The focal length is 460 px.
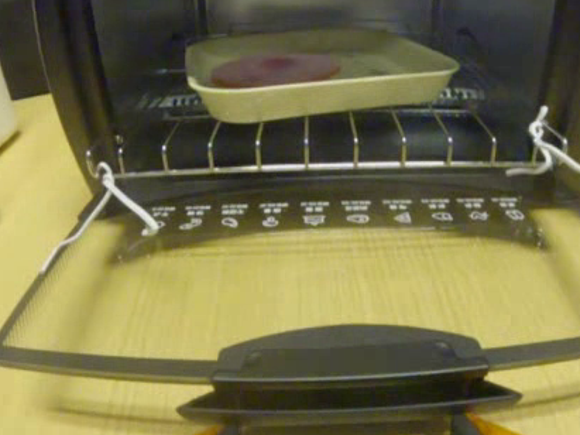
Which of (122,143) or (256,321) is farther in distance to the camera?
(122,143)

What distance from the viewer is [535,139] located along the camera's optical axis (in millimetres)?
225

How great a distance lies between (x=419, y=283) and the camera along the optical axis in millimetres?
212

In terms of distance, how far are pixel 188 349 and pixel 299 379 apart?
0.256 ft

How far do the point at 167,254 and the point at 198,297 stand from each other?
4.1 centimetres

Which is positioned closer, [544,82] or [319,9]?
[544,82]

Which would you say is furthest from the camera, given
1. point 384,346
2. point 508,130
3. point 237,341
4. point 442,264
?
point 508,130

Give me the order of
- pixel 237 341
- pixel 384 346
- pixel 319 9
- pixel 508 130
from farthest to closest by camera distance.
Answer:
pixel 319 9
pixel 508 130
pixel 237 341
pixel 384 346

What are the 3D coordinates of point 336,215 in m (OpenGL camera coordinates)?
(0.027, 0.001, -0.257)

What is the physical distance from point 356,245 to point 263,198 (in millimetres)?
66

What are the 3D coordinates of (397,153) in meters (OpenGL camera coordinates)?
(0.064, 0.044, -0.264)

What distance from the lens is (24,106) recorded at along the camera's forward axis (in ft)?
1.742

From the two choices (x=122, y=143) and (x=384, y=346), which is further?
(x=122, y=143)

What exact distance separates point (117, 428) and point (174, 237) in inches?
4.95

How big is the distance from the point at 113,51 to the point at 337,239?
0.180 meters

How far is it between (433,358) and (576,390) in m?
0.084

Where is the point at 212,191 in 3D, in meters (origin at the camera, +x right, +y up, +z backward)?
(-0.047, 0.018, -0.272)

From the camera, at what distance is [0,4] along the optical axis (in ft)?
1.499

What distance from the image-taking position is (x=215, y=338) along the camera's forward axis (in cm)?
19.4

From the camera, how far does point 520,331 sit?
0.176 meters

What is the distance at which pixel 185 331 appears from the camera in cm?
19.8

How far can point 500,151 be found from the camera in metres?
0.255

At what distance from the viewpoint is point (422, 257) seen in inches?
8.95
